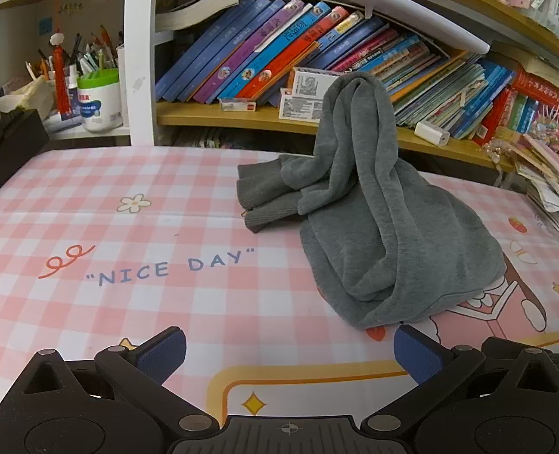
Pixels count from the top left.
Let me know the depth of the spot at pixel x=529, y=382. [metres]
~0.065 metres

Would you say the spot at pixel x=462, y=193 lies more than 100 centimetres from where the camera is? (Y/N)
N

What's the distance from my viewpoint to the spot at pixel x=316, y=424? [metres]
~0.057 metres

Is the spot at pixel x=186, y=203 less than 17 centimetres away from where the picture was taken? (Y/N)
N

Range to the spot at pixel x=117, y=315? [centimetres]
~22.0 centimetres

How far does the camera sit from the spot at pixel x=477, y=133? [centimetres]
~55.8 centimetres

